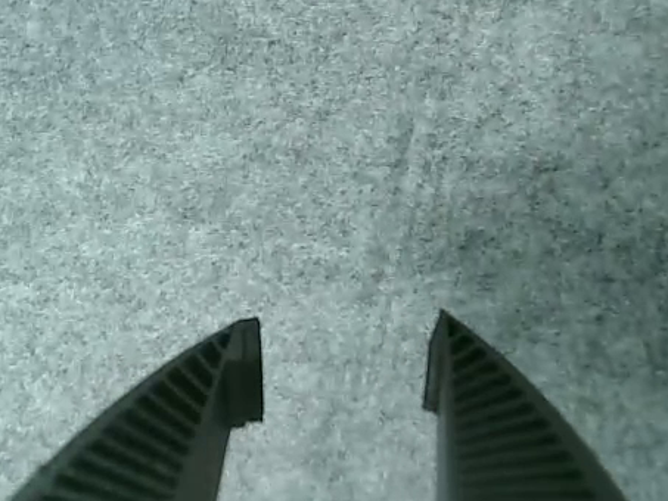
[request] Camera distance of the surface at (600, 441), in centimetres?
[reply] ~19.6 cm.
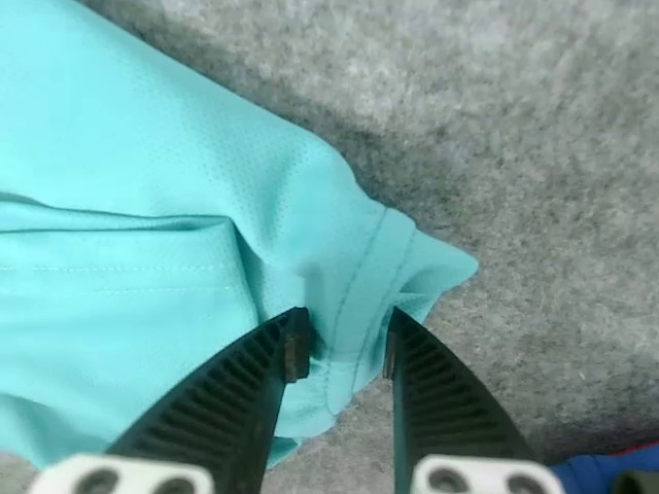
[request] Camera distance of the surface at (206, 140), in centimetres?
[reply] ~11.0 cm.
